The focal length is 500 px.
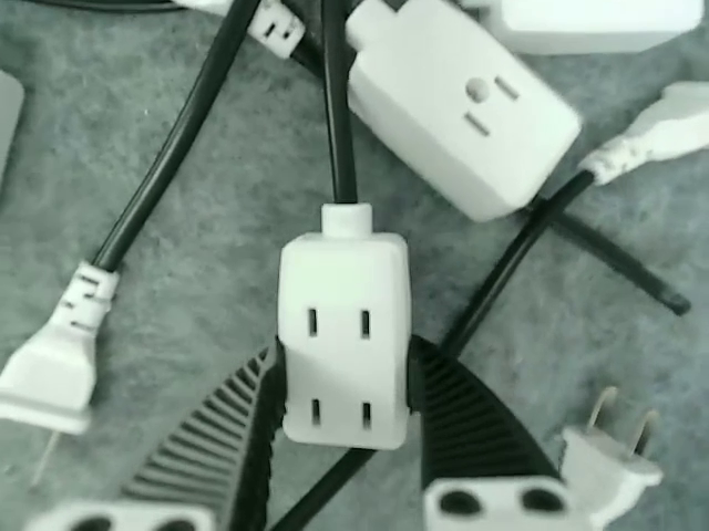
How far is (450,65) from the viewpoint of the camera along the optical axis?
0.357 ft

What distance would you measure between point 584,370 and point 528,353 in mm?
18

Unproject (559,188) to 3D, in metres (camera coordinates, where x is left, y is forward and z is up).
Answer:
(-0.057, 0.138, 0.021)

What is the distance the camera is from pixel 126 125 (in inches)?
4.76

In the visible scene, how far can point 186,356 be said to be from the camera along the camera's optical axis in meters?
0.13

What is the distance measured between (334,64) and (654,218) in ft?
0.33

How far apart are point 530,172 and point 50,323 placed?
11.4cm

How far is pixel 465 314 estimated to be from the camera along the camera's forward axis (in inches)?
5.35

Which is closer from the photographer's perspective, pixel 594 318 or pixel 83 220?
pixel 83 220

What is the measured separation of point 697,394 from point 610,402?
0.03m

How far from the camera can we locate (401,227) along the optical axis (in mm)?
133

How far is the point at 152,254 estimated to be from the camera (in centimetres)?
12.5

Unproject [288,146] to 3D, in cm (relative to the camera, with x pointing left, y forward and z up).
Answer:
(1.6, 12.7, 3.0)

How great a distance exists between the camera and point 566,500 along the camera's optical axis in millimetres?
74

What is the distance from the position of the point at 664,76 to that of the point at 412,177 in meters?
0.08

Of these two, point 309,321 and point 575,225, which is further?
point 575,225

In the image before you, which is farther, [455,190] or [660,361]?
[660,361]

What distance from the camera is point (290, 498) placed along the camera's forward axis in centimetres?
13.9

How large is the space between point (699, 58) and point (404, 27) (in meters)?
0.09

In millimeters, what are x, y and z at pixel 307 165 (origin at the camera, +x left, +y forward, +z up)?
(12, 128, 26)

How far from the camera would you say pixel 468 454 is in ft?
0.28
